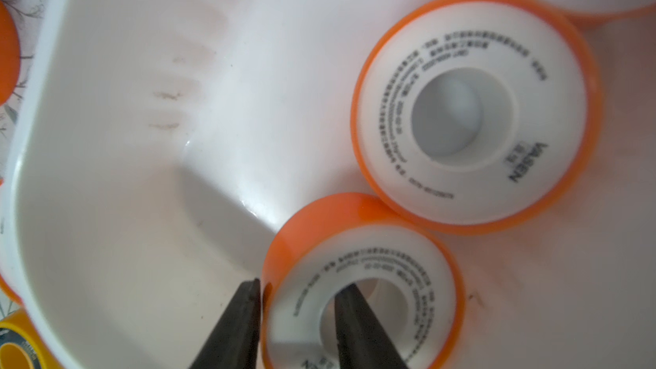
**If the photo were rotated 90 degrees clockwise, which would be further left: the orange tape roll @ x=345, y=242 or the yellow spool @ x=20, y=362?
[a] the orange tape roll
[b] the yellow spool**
b

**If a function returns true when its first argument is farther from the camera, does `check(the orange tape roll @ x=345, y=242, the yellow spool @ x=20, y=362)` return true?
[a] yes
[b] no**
b

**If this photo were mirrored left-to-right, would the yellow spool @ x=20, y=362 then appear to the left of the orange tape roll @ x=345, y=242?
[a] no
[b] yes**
a

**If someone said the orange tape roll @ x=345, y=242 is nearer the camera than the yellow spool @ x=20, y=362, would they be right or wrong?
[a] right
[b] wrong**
a

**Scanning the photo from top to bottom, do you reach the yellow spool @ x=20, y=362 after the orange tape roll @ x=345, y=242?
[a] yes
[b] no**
a

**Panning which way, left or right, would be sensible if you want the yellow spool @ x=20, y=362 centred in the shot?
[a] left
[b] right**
a

